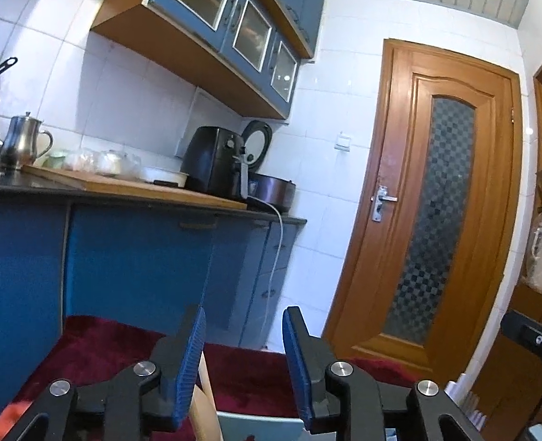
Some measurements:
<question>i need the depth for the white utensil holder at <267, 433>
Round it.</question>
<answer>Approximately 0.14 m.</answer>
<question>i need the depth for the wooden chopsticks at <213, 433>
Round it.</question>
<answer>Approximately 0.11 m.</answer>
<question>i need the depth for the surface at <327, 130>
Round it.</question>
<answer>Approximately 1.50 m.</answer>
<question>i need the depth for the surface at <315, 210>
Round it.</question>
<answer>Approximately 1.51 m.</answer>
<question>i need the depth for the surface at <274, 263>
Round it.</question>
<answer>Approximately 1.35 m.</answer>
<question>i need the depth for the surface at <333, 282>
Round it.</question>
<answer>Approximately 1.46 m.</answer>
